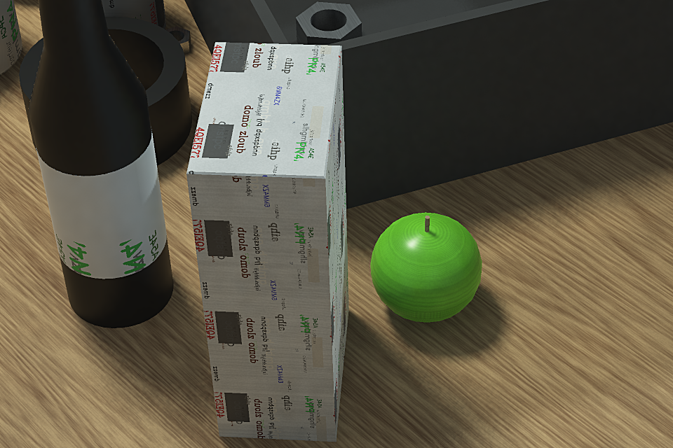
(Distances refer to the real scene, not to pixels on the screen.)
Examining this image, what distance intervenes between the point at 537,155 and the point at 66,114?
1.052 ft

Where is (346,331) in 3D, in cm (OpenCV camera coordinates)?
(0.6, 5.9, 84.6)

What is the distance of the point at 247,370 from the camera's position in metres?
0.76

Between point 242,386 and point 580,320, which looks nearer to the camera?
point 242,386

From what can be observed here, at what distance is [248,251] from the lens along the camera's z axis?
0.70 metres

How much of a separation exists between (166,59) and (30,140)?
104mm

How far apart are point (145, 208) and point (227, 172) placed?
15.1 centimetres

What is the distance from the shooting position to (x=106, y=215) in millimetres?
793

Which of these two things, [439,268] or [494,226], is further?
[494,226]

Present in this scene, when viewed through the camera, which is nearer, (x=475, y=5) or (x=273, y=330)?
(x=273, y=330)

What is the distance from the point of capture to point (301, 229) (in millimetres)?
686

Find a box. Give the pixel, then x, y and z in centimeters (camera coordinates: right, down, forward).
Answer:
(273,237), at (-2.9, 0.6, 69.1)

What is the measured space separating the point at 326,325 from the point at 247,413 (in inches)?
3.19

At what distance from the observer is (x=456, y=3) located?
1.06 meters

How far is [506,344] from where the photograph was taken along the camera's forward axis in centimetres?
83.8

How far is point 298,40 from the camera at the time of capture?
1.02 metres

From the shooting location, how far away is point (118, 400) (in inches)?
32.13

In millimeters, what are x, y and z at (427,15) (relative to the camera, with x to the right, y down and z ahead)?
(62, -143, 1049)
